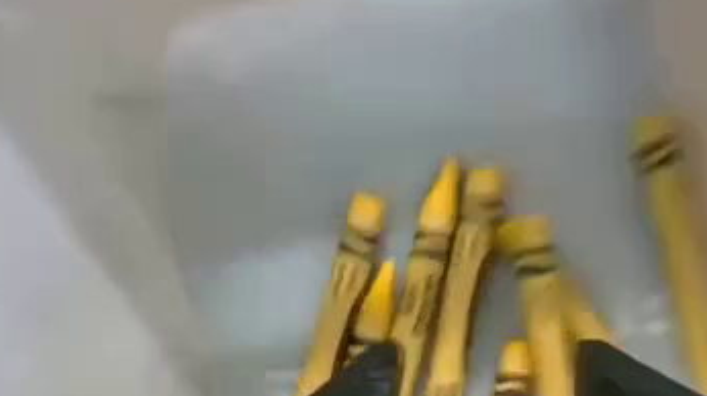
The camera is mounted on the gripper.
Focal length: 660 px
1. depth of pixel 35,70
Pixel 35,70 has a depth from the camera of 12.9cm.
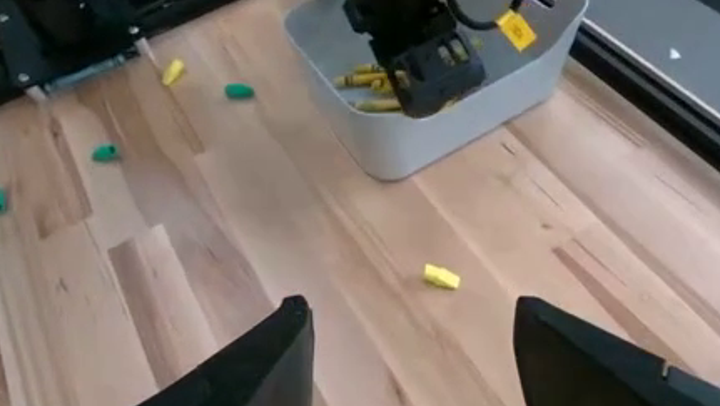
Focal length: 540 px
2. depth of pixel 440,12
Pixel 440,12 has a depth from the camera of 36.1cm.
